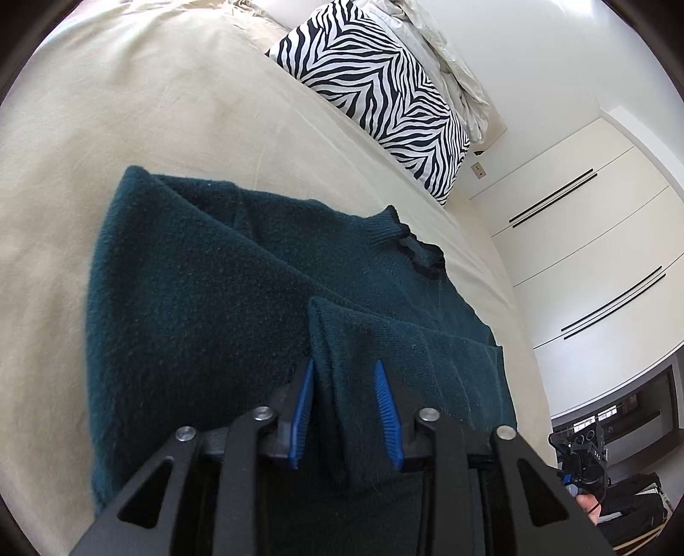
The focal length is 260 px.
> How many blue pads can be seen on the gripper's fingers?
Two
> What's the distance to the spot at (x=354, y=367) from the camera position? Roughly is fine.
Around 5 in.
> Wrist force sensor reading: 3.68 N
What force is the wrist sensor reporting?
The wrist sensor is reporting 3.68 N.
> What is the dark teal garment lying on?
It is lying on what looks like a bed with a beige cover.
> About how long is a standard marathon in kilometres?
About 42.2 kilometres
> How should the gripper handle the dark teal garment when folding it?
Pinch the fabric gently near an edge and move it slowly so it doesn't bunch up or stretch.
